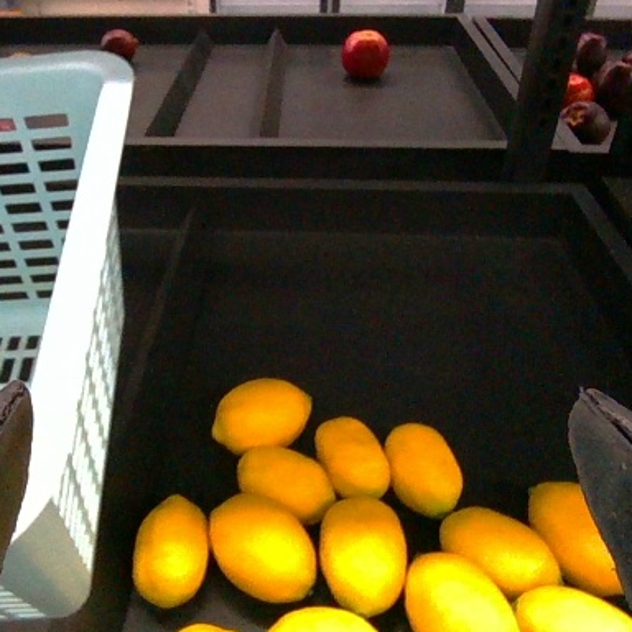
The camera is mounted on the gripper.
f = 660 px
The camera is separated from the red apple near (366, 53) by 136.7 cm.
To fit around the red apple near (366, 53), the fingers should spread 10.0 cm.
